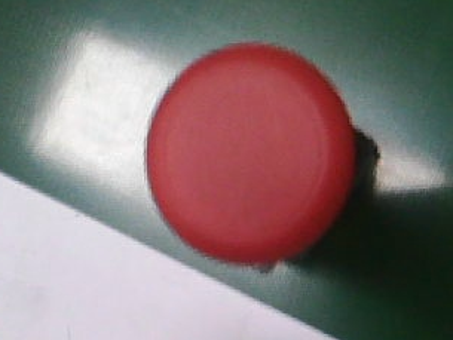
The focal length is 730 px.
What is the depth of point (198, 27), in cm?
20.4
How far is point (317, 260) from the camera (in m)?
0.200
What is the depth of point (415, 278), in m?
0.194
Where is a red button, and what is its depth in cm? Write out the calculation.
Pixel: (251, 149)
Edge pixels: (251, 43), (251, 263)
Apparent size = 263 - 43 = 220 px
Actual size ≈ 3.1 cm
Distance = focal length · actual size / apparent size = 730 · 3.1 / 220 = 10.3 cm
